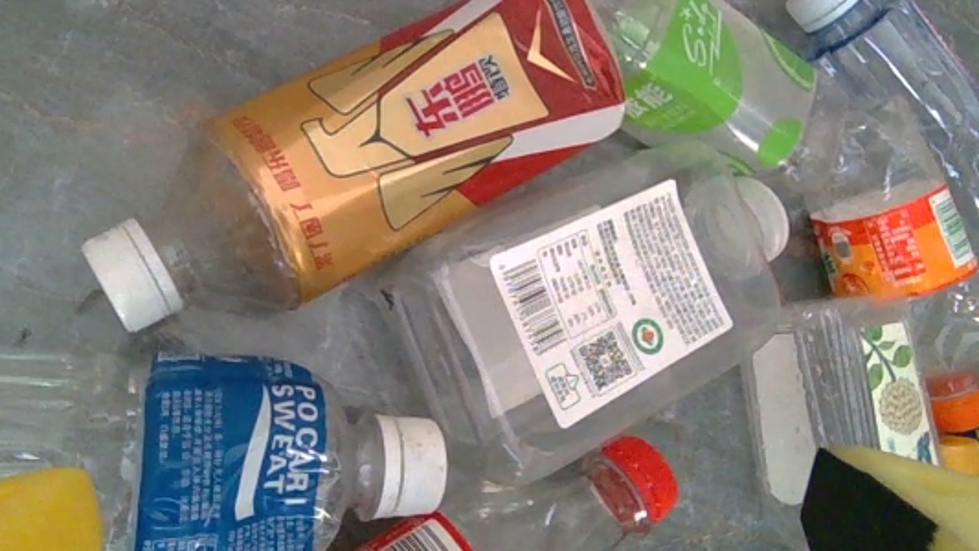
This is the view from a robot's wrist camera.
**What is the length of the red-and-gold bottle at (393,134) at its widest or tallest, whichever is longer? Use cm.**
17.8 cm.

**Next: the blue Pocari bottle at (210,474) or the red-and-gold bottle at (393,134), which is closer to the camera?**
The blue Pocari bottle is closer to the camera.

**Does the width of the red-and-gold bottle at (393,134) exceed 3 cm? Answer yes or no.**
Yes

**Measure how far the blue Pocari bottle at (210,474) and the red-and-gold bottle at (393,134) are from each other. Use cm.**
~10.6 cm

